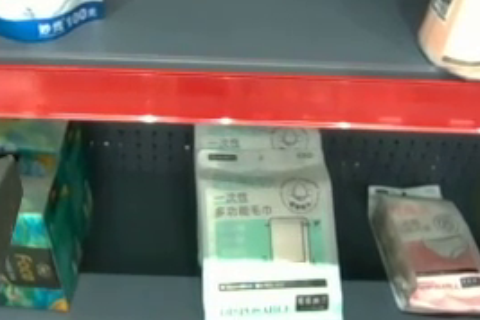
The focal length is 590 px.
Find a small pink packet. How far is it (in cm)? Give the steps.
Location: (432, 259)
Edge pixels: (384, 266), (471, 237)
Size in pixels = √((471 − 384)² + (266 − 237)²) = 92 px
Actual size ≈ 12.2 cm
Distance from the camera = focal length × actual size / size in pixels = 590 × 12.2 / 92 = 78.2 cm
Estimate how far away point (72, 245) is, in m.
0.713
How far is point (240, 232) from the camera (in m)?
0.717
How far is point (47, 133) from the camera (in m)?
0.682
